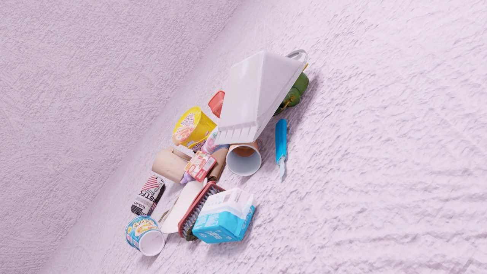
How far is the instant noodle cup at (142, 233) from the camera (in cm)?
97.2
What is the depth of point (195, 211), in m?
0.773
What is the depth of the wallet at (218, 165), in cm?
97.6
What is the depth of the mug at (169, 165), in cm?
116.3
